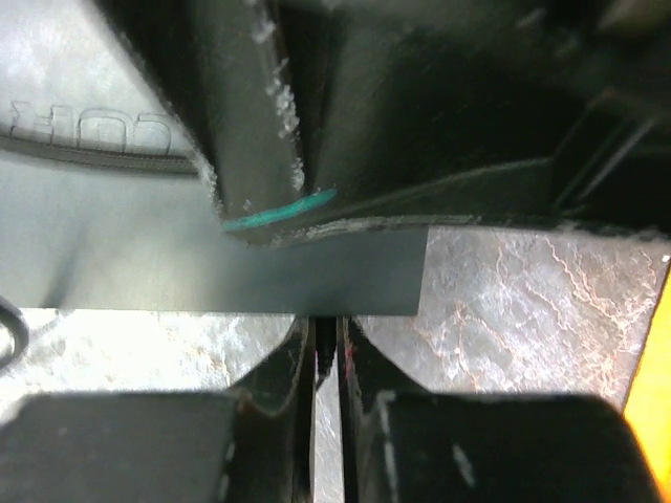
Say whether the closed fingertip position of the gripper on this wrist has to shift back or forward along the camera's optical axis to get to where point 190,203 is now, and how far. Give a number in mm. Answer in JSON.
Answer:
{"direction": "back", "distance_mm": 36}

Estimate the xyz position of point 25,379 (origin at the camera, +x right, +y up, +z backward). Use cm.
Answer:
(-10.7, -4.4, -14.1)

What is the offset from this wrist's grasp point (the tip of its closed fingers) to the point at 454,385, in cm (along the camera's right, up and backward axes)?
(5.3, -3.5, -2.3)

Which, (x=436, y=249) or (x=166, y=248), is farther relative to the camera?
(x=436, y=249)

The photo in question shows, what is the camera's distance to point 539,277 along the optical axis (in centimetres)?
16.7

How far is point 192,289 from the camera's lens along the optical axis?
0.391ft

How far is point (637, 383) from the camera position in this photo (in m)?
0.186

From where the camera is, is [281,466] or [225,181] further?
[225,181]

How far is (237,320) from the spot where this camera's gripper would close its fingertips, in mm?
33

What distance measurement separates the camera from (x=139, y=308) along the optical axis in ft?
0.391

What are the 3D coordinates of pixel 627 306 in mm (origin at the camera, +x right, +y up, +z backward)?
(129, -24, -178)

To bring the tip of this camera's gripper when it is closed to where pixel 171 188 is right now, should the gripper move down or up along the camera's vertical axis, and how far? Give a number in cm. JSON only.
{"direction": "up", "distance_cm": 3.8}

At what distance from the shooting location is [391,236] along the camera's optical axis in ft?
0.411

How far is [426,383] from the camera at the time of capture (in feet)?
0.251

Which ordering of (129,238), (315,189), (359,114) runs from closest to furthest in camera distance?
(359,114), (315,189), (129,238)

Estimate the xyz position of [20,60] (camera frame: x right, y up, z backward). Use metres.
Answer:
(-0.077, 0.047, -0.100)

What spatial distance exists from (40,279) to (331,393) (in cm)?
10.7

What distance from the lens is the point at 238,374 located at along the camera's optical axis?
0.271 feet

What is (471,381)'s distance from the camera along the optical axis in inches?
6.81

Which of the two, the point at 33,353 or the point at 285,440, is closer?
the point at 285,440

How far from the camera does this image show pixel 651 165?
0.041m

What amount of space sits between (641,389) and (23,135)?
0.828ft

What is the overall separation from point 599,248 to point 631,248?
1.6cm

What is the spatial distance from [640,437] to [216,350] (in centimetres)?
13.8

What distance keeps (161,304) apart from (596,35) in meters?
0.117

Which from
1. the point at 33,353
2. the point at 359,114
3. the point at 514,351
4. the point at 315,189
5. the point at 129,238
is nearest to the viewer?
the point at 359,114

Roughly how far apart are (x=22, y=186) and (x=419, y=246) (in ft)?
0.364
